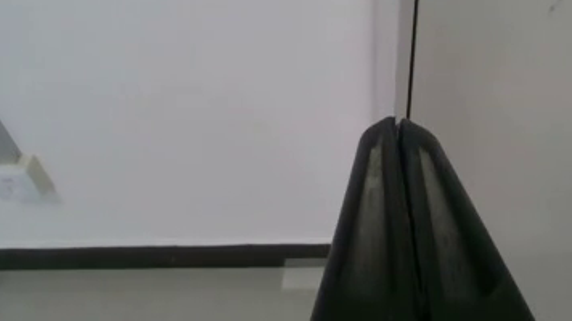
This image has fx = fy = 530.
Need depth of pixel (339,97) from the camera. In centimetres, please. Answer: 65.2 centimeters or so.
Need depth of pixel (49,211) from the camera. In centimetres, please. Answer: Somewhere near 85.3 centimeters.
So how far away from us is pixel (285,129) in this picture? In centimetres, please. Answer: It's roughly 69.7 centimeters from the lens.
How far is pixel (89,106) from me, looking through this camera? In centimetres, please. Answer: It's 69.8 centimeters away.
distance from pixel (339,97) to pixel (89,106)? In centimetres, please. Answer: My estimate is 31.8 centimeters.
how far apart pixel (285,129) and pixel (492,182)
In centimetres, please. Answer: Roughly 35.1 centimeters in a straight line.
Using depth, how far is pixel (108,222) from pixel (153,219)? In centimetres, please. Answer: About 7.3 centimeters.
